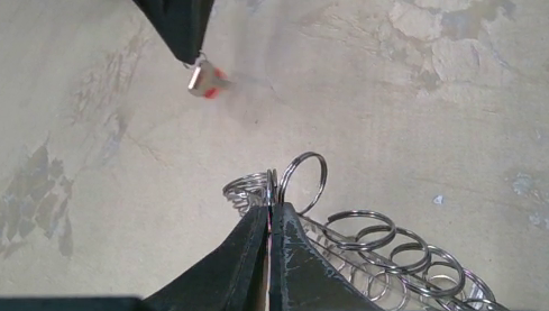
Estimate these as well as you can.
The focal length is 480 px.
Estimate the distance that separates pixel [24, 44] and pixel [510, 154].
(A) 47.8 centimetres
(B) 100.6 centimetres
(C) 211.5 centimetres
A

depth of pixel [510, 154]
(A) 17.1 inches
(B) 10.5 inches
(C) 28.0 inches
B

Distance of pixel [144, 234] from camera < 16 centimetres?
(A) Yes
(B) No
B

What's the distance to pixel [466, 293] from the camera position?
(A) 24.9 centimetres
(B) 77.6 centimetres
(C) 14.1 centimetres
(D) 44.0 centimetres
A

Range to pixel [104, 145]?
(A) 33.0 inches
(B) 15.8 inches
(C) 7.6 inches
B

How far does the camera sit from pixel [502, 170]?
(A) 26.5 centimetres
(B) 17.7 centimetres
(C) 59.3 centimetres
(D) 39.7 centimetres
A

